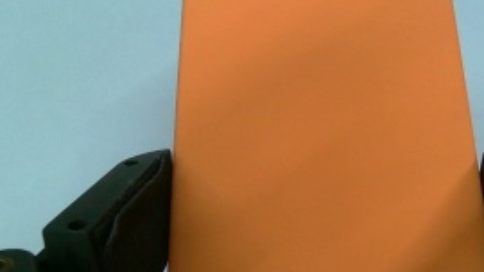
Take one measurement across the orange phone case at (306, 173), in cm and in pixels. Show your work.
Physical size ≈ 6.8 cm
Opposite edges: (174, 173), (477, 173)
Size in pixels = 477 - 174 = 303 px
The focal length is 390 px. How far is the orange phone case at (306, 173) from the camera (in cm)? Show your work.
Depth = focal length * physical size / size in pixels = 390 * 6.8 / 303 = 8.8 cm
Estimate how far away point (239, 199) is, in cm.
8.6
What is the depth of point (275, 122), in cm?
9.0
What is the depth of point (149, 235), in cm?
7.8
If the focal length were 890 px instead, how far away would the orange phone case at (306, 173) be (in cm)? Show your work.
Depth = focal length * physical size / size in pixels = 890 * 6.8 / 303 = 20.0 cm
